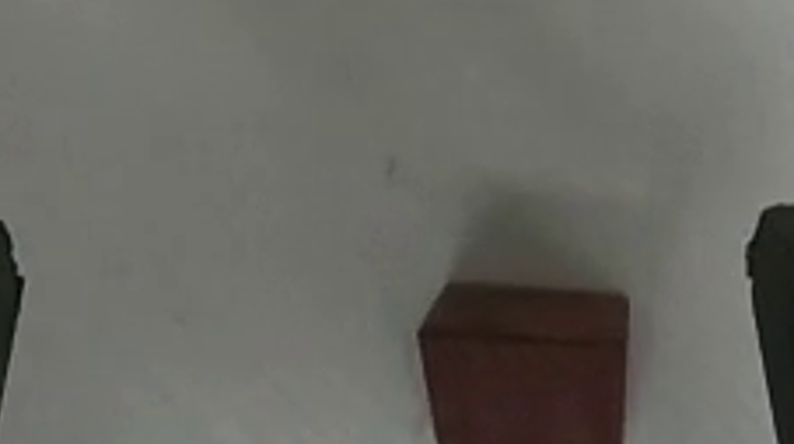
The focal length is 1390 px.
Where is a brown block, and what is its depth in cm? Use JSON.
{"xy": [519, 358], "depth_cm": 19.7}
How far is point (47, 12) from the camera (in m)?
0.228
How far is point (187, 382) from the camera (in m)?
0.230
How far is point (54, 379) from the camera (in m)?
0.234
